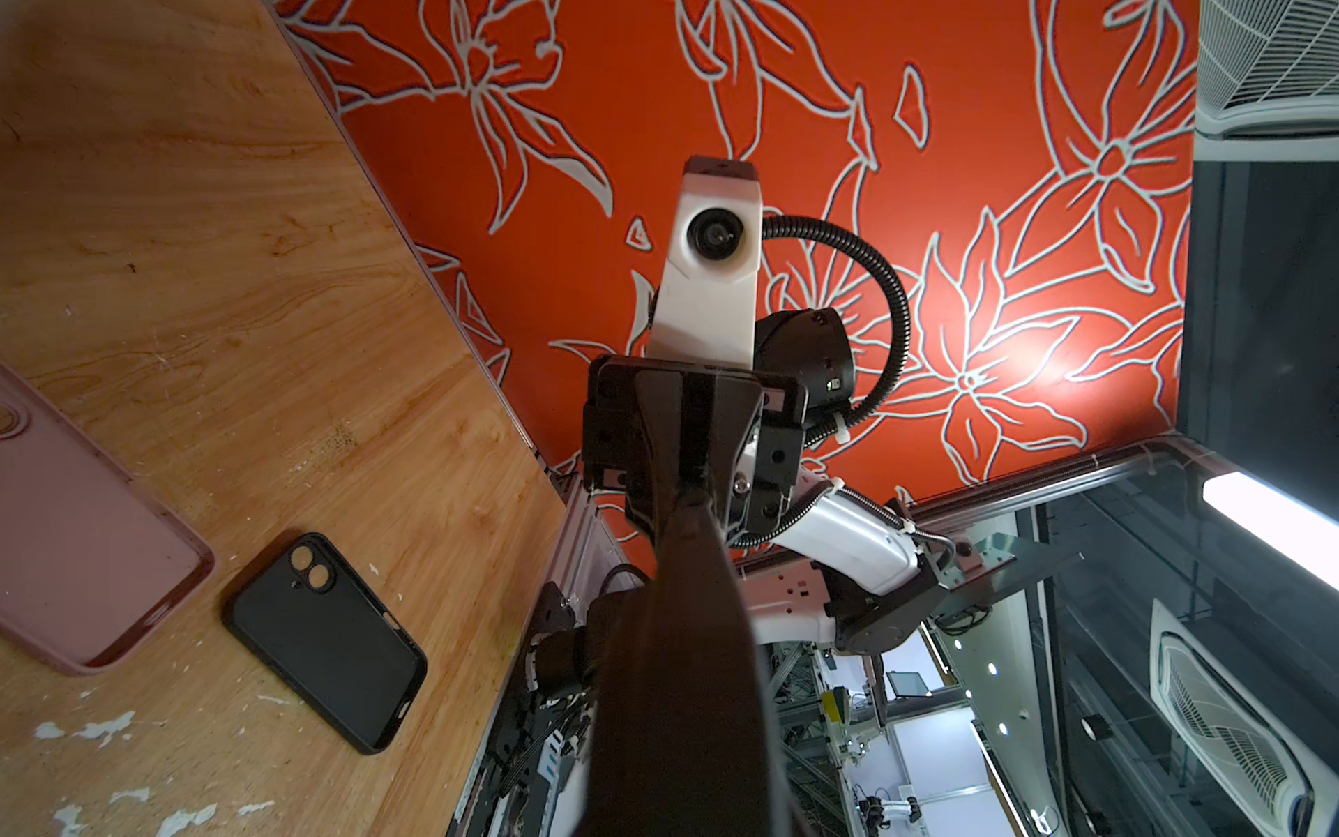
How long does the black phone case measure from end to end? 150 millimeters
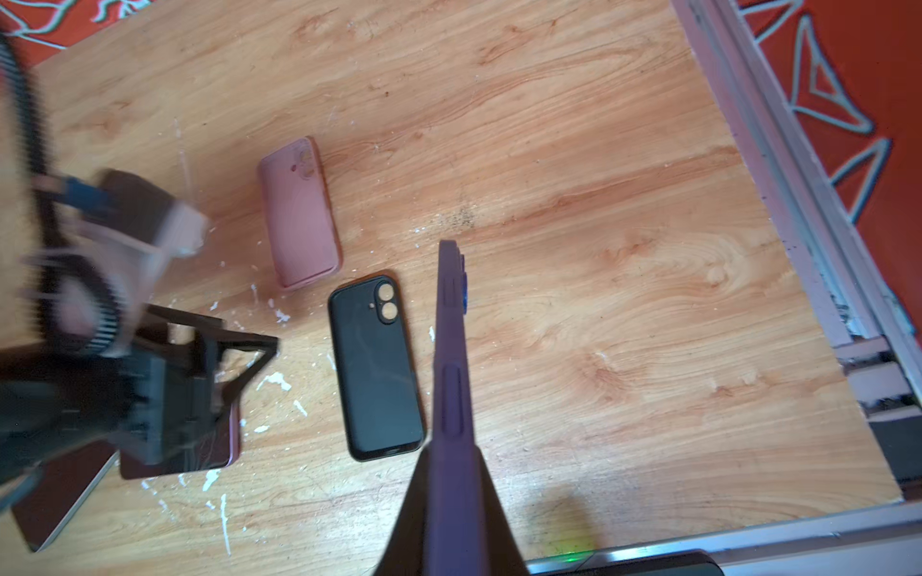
How long does the pink case measure from end to end? 155 millimeters
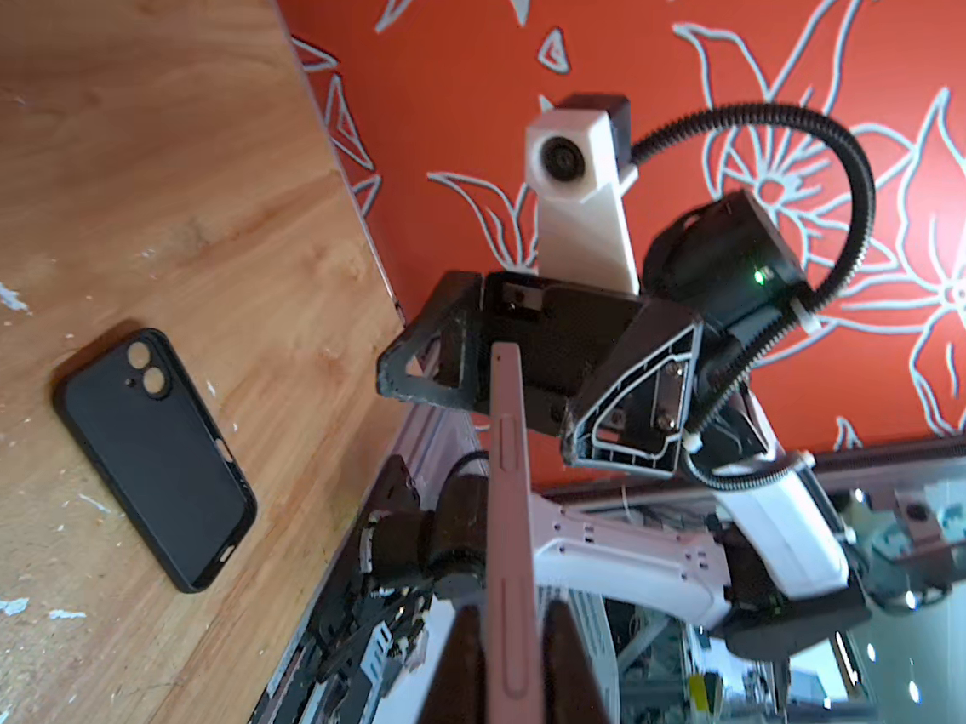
How long does the case measure from end to end? 151 millimeters
